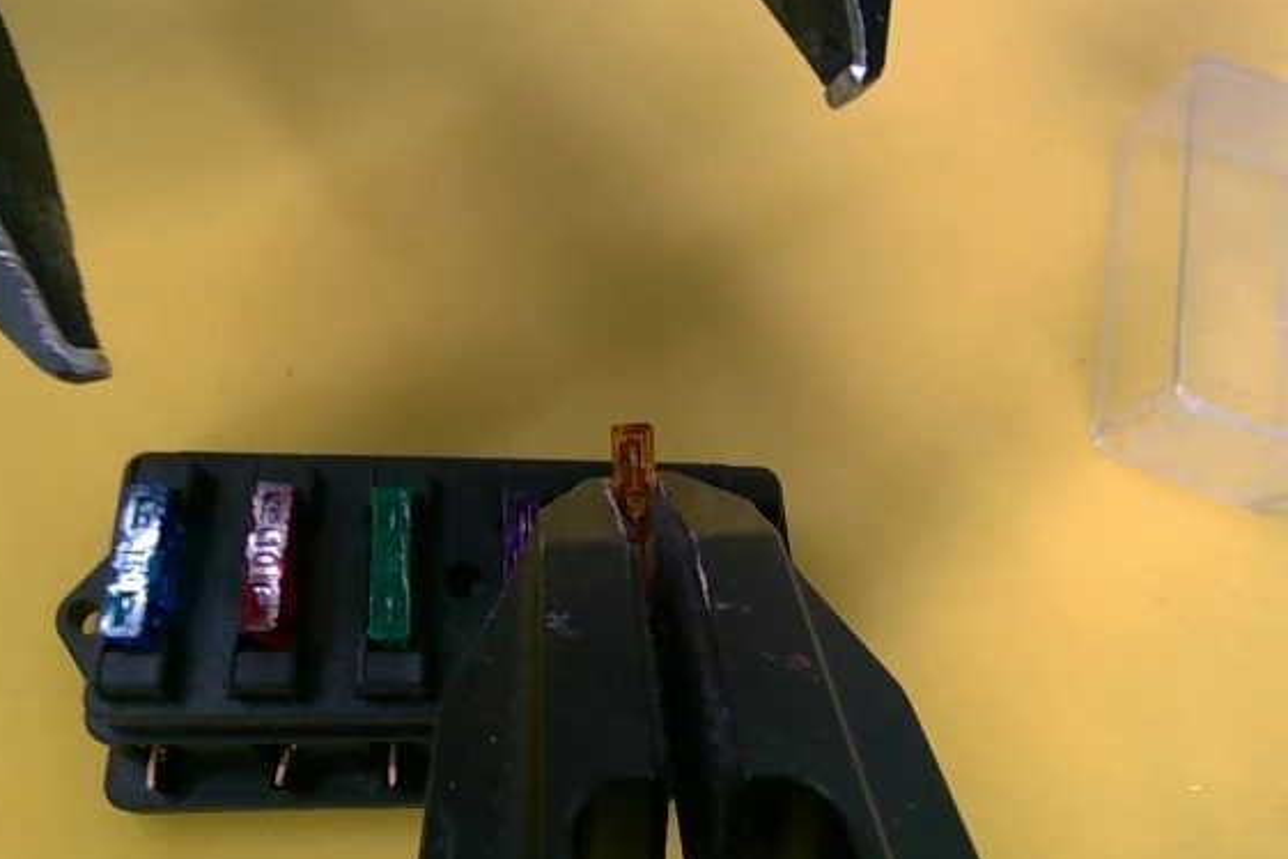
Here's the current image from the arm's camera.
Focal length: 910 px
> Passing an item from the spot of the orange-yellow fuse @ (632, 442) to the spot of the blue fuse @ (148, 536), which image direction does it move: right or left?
left
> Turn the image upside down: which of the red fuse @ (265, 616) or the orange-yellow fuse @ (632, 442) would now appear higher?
the red fuse
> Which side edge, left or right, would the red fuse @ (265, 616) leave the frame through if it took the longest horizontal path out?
right
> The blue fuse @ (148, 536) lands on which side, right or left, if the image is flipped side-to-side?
right
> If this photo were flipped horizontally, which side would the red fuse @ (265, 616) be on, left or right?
right
